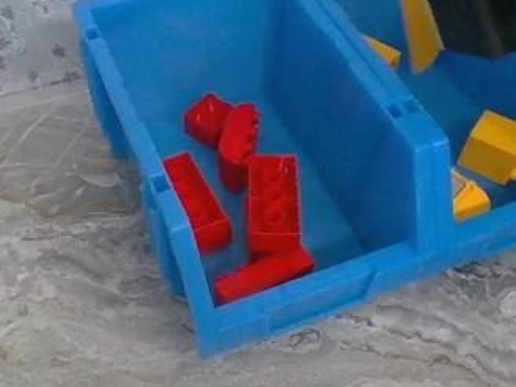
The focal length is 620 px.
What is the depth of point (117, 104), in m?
0.365
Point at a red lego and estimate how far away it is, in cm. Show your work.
Pixel: (210, 224)
Edges: (181, 155), (219, 248)
Span in pixels = sqrt((219 - 181)^2 + (248 - 155)^2) = 100 px
Actual span ≈ 6.8 cm
Depth = focal length * actual span / span in pixels = 620 * 6.8 / 100 = 42.2 cm
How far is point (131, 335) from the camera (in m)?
0.407
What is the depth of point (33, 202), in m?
0.467
